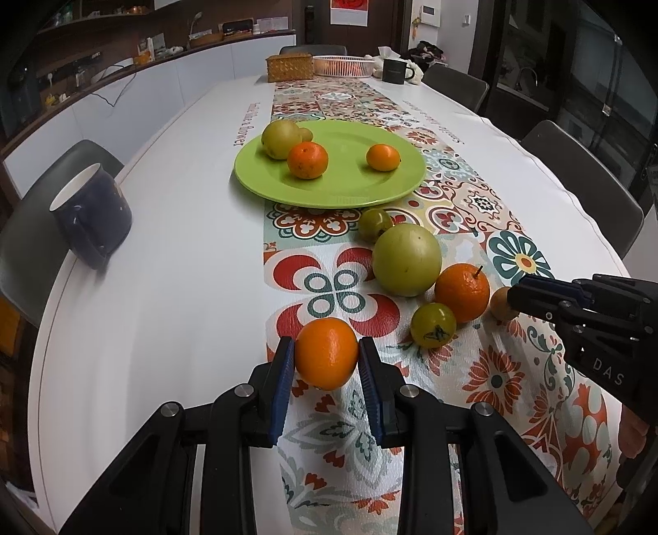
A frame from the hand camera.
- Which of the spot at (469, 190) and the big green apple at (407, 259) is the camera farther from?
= spot at (469, 190)
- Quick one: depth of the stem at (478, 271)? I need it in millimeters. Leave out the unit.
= 142
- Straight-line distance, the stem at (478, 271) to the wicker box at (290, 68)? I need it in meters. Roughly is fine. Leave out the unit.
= 0.87
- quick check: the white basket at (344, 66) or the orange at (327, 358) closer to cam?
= orange
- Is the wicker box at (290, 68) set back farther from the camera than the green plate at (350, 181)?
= yes
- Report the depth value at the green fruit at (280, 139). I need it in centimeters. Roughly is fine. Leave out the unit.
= 24
